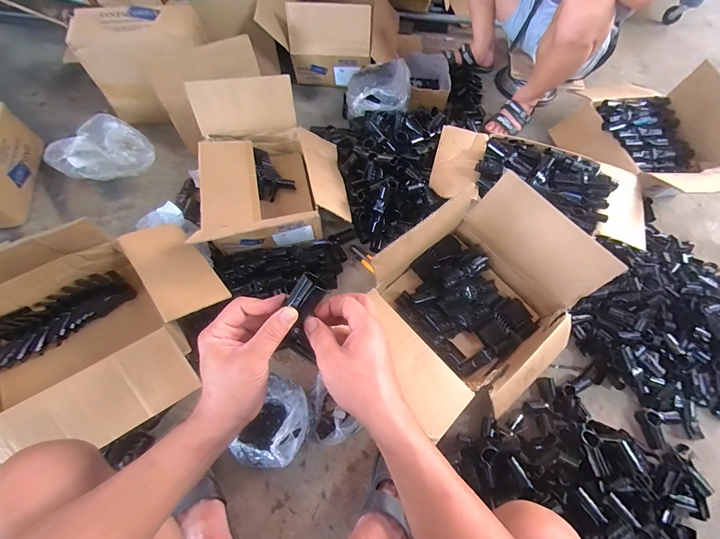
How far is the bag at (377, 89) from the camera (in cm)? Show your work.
Edge pixels: (345, 91), (411, 91)
True size ≈ 22.2 cm
Size in the image = 411 - 345 = 66 px
Focal length ≈ 330 px
Depth = focal length * true size / size in the image = 330 * 22.2 / 66 = 111.0 cm
